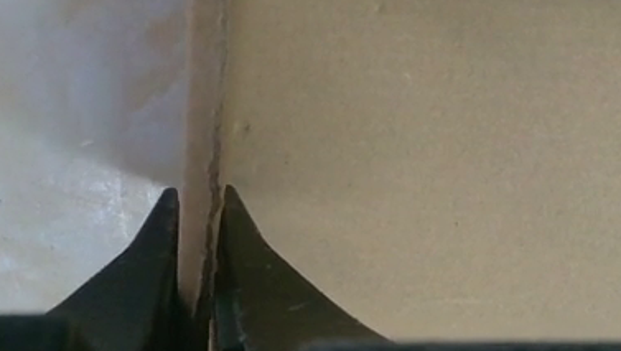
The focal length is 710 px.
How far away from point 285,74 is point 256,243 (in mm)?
45

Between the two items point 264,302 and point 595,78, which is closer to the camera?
point 264,302

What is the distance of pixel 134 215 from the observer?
0.159 meters

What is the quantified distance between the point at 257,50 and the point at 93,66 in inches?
1.37

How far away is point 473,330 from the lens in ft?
0.577

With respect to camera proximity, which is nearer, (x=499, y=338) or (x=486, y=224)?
(x=486, y=224)

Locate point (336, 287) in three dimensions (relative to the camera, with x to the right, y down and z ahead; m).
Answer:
(0.005, 0.025, 0.167)

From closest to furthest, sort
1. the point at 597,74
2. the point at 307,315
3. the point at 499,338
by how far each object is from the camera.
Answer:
the point at 307,315
the point at 597,74
the point at 499,338

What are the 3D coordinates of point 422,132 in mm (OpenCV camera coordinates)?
(22, -9, 150)

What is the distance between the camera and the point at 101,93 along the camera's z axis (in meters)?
0.145

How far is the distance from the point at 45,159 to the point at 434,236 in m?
0.087

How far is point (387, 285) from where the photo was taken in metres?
0.168

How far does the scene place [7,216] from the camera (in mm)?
156

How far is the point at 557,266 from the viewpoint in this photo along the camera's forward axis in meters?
0.169

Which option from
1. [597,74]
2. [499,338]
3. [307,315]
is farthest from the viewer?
[499,338]

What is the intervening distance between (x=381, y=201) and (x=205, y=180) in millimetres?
41

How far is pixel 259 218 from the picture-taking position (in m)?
0.157

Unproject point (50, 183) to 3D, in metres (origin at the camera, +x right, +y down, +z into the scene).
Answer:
(-0.058, 0.002, 0.153)

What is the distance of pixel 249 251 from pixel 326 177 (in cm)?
5.1

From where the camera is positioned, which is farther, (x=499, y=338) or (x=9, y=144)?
(x=499, y=338)

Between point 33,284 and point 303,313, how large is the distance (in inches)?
4.12

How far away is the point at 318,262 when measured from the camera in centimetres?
16.4

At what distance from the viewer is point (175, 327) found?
0.255ft
